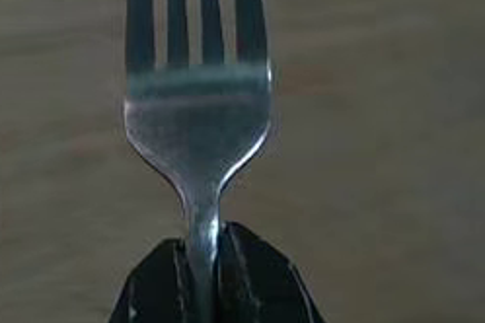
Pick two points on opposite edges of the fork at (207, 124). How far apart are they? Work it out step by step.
True size ≈ 2.2 cm
Opposite edges: (125, 124), (267, 124)
Apparent size = 267 - 125 = 142 px
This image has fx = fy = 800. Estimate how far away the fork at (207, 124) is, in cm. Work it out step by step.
Depth = focal length · true size / apparent size = 800 · 2.2 / 142 = 12.4 cm
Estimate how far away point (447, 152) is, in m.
0.400
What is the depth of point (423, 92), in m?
0.447
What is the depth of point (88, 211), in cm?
33.8
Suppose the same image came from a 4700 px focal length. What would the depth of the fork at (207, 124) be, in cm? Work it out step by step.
Depth = focal length · true size / apparent size = 4700 · 2.2 / 142 = 72.8 cm
